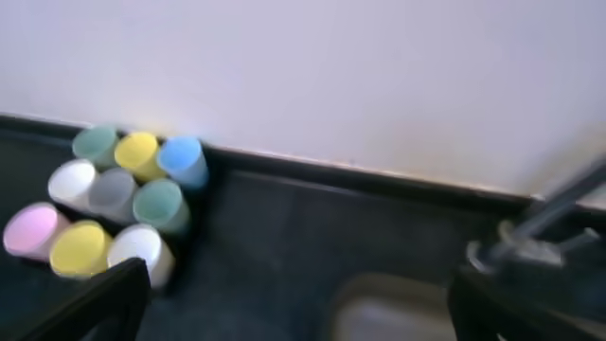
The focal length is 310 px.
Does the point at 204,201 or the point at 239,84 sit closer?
the point at 239,84

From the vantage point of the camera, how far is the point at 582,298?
42.6cm

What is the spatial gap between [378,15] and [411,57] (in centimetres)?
5.9

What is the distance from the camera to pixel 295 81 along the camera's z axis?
0.395 metres

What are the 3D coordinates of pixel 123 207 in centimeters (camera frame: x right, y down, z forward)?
(-27.9, 5.4, 48.4)

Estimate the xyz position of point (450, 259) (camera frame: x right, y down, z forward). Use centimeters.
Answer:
(22.7, 13.0, 47.0)

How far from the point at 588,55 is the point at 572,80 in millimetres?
29

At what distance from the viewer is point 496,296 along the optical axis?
7.6 centimetres

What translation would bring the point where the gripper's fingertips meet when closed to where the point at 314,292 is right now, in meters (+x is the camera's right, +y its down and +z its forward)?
(0.020, 0.144, 0.367)

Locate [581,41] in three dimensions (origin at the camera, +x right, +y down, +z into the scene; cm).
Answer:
(25.4, -12.0, 28.0)

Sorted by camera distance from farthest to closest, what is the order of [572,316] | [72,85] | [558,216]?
[72,85], [572,316], [558,216]

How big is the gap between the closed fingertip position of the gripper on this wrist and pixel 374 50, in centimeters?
29.9

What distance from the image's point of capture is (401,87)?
36.6cm

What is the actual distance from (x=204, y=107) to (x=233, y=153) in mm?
106

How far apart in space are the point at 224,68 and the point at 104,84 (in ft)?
0.775

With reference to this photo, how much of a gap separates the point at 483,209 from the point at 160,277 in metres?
0.511

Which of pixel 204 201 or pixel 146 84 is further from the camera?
pixel 204 201

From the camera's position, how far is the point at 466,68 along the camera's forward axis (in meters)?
0.326

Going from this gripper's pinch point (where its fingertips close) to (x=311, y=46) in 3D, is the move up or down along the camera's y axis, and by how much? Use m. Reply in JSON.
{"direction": "up", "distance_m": 0.176}

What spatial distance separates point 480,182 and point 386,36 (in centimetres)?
29.4

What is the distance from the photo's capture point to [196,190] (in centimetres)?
54.3

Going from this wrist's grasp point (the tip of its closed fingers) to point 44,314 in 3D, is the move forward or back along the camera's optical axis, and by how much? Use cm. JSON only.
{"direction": "back", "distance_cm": 3.1}

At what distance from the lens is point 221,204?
560 millimetres

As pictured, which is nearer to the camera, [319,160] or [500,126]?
[500,126]

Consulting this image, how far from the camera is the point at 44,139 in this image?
0.701 meters

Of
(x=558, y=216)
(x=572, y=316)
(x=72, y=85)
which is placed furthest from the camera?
(x=72, y=85)

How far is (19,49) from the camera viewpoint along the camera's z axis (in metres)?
0.484
